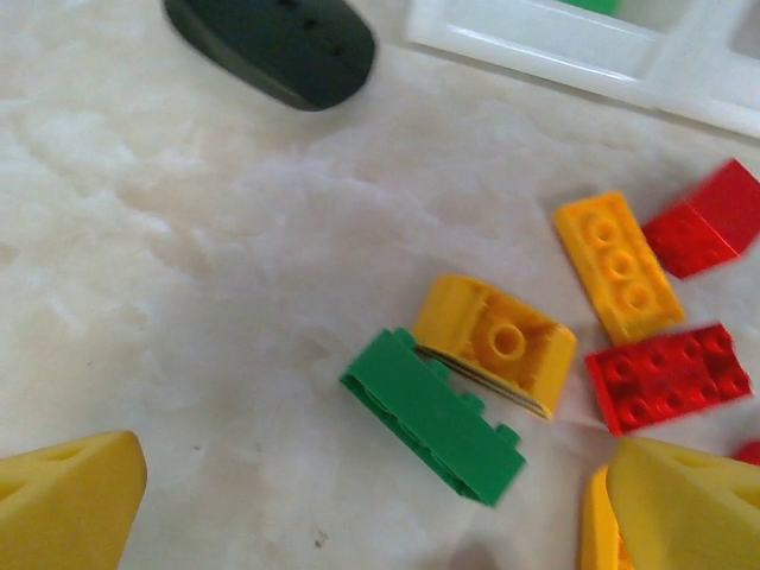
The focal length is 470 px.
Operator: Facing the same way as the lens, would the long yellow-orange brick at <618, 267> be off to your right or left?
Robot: right
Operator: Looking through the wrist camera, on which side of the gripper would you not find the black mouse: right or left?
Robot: right
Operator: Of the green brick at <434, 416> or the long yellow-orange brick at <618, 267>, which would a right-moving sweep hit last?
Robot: the long yellow-orange brick
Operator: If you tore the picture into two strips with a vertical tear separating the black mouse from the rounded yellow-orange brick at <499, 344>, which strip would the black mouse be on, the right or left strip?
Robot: left
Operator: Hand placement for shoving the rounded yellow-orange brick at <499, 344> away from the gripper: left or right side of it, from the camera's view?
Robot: left
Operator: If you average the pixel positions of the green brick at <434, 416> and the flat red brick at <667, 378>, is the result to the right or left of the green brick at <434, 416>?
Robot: right
